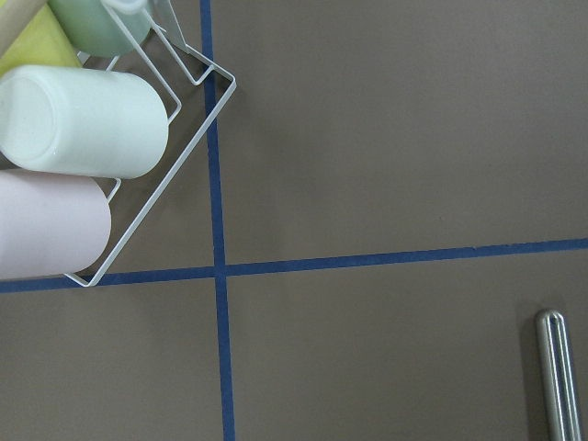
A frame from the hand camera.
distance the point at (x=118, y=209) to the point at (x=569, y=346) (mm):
416
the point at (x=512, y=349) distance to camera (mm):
386
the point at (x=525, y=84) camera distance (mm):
413
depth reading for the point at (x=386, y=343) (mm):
382
